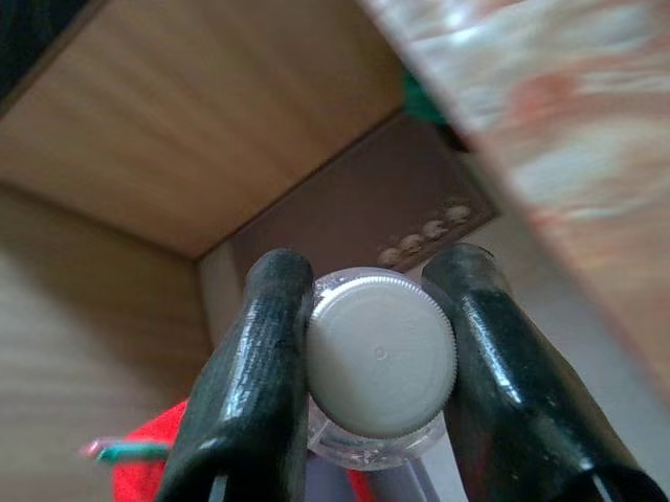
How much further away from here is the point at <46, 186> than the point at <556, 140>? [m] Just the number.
0.628
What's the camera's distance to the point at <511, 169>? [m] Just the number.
0.252
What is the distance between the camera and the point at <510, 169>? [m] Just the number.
0.253
